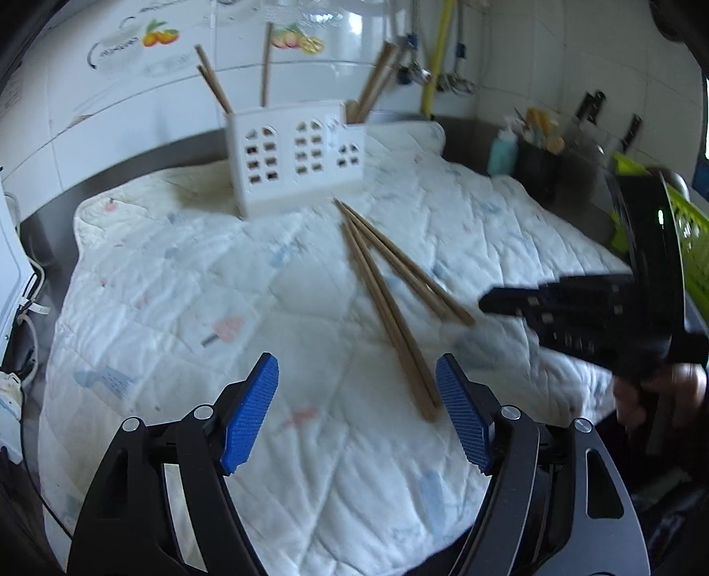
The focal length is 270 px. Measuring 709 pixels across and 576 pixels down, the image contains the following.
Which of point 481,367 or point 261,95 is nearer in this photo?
point 481,367

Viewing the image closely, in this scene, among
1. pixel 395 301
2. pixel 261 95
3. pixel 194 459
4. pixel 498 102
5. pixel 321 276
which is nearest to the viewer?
pixel 194 459

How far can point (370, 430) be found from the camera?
142 mm

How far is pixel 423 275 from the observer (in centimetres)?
24.5

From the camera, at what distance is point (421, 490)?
11.2cm

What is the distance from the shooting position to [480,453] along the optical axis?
0.208ft

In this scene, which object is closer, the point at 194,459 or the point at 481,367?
the point at 194,459

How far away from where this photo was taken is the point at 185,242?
0.288 m

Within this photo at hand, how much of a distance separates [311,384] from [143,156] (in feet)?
1.447

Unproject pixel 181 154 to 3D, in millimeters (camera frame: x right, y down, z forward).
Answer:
(-286, -215, 338)

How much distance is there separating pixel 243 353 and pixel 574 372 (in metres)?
0.256

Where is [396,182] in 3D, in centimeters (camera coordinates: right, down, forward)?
(6.8, -18.0, 44.5)

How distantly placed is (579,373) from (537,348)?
4.7 centimetres

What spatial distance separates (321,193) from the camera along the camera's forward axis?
0.362 meters

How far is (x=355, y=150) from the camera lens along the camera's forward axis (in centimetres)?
35.6

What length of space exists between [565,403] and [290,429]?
0.630 feet

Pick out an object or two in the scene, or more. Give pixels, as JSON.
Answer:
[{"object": "glossy wall tiles", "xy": [346, 26]}]

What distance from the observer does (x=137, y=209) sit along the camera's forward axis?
327 millimetres
